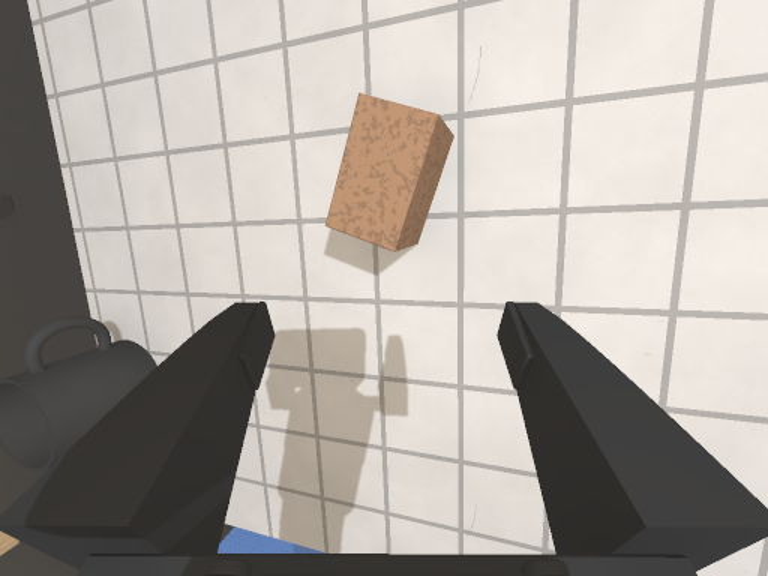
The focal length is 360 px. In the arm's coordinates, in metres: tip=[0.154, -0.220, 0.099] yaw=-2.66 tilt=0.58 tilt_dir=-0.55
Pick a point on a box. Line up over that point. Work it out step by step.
Box: pixel (389, 173)
Where the gripper would land: (459, 254)
Error right in the image ≈ -0.031 m
Error up in the image ≈ 0.047 m
Image right, in the arm's axes = (cos(yaw), sin(yaw)) = (cos(-2.66), sin(-2.66)) = (-0.886, -0.463)
Image up, in the arm's axes = (-sin(yaw), cos(yaw)) = (0.463, -0.886)
Move = error right * image right + error up * image up = -0.031 * (-0.886, -0.463) + 0.047 * (0.463, -0.886) = (0.049, -0.027) m
Target = tip + move = (0.154, -0.220) + (0.049, -0.027) = (0.203, -0.247) m
Length of the move = sqrt(0.049^2 + (-0.027)^2) = 0.056 m
Lined up already (within 0.02 m)? 0.056 >= 0.02, so no
